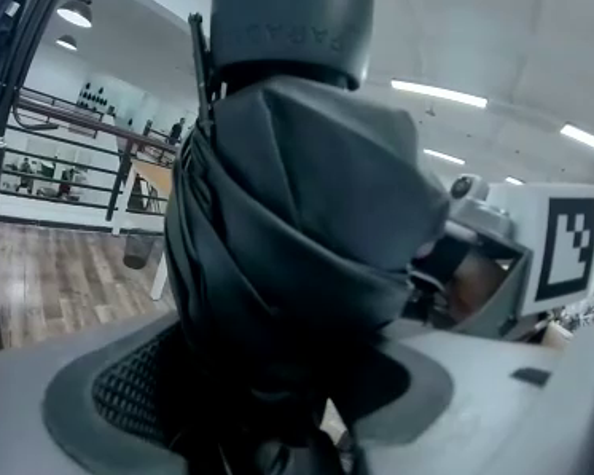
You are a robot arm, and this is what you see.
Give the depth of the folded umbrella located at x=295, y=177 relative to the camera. 0.068 m from the camera.
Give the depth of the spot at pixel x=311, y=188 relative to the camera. 0.069 m from the camera.
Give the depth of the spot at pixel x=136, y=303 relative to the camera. 1.387 m from the camera.
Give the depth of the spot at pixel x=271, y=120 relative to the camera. 0.062 m from the camera.
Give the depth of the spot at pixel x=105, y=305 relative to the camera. 1.205 m from the camera.
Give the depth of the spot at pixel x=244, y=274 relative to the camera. 0.076 m from the camera.
